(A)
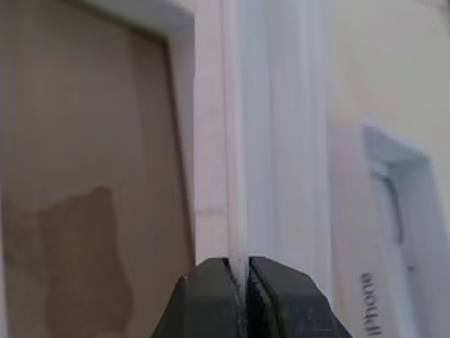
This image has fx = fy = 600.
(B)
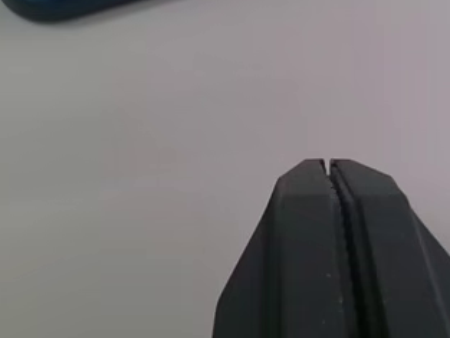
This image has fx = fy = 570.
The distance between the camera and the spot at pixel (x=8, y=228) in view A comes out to 158 millimeters.
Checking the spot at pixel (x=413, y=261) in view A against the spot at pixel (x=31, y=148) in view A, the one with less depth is the spot at pixel (x=31, y=148) in view A.
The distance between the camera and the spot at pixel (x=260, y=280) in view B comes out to 66 millimeters.
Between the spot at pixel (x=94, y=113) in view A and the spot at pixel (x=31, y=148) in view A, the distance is 31 millimeters.
